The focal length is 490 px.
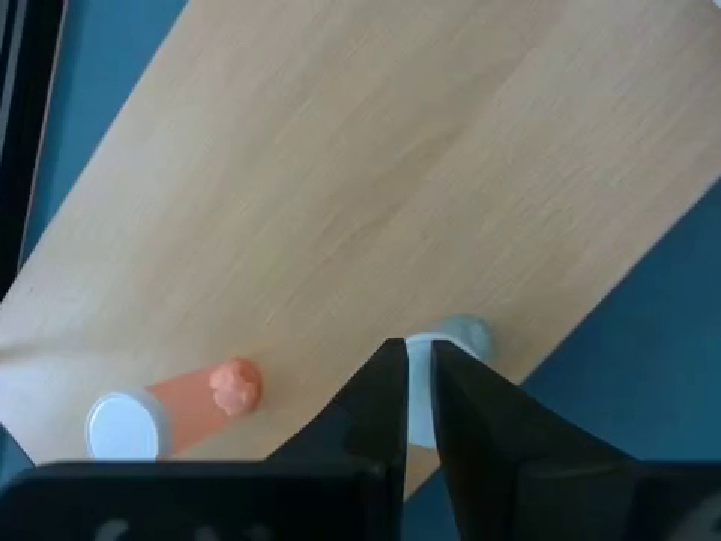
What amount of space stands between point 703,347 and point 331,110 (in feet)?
0.564

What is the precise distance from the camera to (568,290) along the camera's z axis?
16.0 centimetres

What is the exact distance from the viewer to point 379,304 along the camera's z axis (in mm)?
181

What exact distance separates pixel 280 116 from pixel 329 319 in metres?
0.081

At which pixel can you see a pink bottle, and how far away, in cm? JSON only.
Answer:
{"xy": [177, 414], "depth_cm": 15.5}

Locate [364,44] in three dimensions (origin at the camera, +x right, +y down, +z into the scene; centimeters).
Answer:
(0.1, -8.3, 17.9)

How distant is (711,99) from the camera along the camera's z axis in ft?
0.474

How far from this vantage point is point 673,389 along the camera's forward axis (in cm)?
18.9

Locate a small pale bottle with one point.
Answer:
[460, 334]

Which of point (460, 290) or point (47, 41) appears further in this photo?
point (47, 41)

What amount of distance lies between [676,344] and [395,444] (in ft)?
0.575

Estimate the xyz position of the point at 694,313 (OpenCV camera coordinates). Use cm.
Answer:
(13.2, 1.7, 18.6)

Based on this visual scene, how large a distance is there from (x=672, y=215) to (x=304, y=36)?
0.474ft

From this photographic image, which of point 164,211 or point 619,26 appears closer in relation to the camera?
point 619,26

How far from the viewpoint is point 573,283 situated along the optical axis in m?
0.159

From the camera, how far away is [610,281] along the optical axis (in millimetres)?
155

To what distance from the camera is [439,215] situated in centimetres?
17.3

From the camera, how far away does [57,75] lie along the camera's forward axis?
11.19 inches
